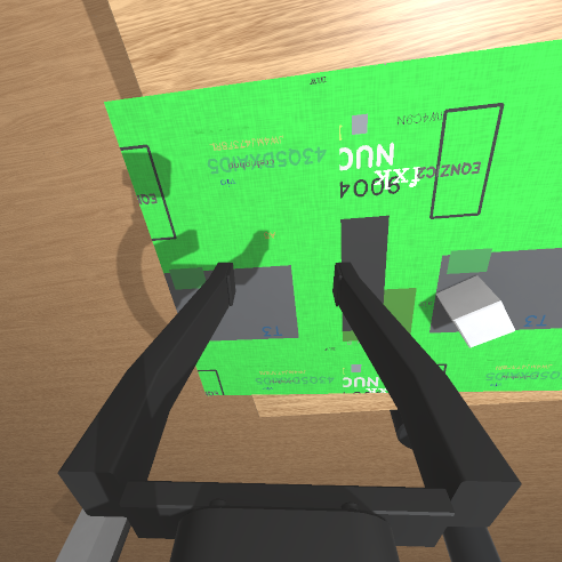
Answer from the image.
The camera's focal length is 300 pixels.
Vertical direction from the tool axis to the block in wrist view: down
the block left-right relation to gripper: right
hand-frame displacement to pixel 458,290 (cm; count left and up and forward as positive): -19.1, -9.4, +11.6
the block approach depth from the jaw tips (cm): 8.2
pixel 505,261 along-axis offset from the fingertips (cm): 12.5
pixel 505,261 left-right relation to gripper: right
